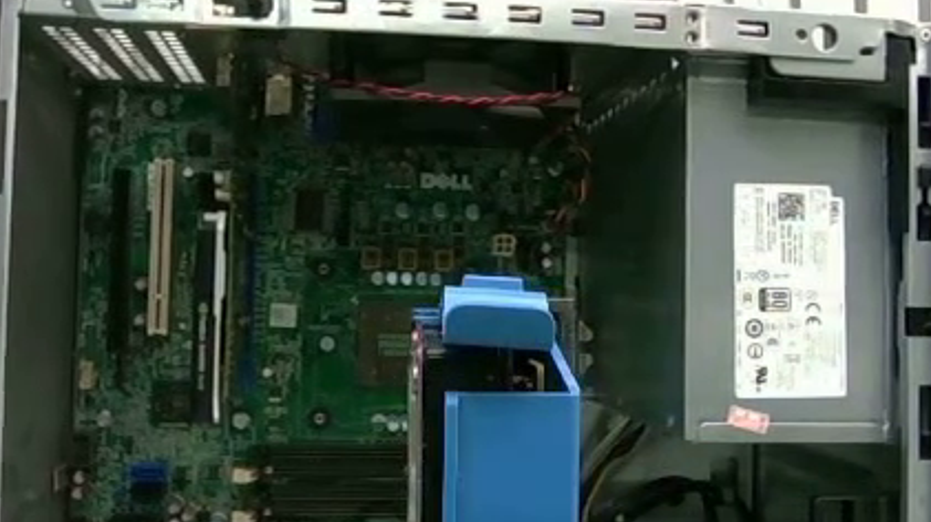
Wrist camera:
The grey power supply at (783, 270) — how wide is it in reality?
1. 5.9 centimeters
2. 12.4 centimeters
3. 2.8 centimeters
2.
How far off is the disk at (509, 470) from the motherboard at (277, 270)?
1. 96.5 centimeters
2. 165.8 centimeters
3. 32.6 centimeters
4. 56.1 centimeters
3.
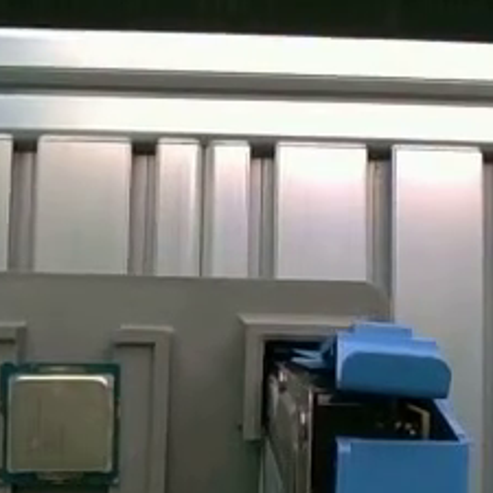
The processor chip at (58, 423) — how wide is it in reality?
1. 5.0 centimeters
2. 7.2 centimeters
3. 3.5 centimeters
3.
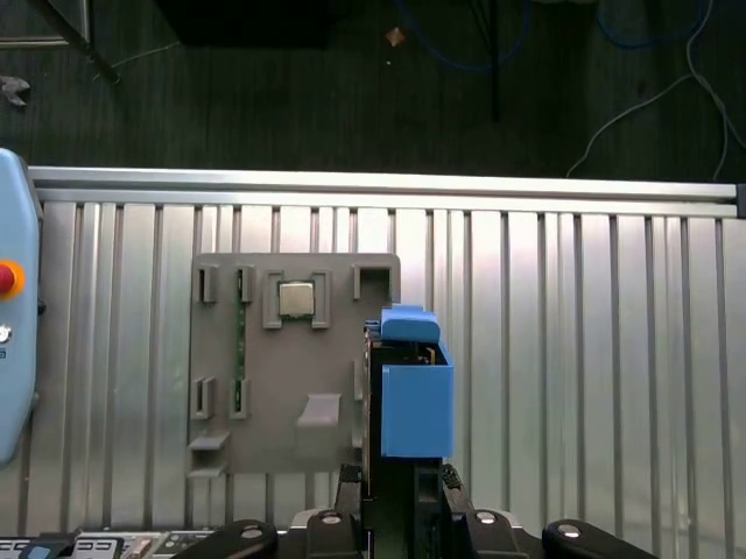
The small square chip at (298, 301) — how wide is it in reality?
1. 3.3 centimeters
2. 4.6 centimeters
1.
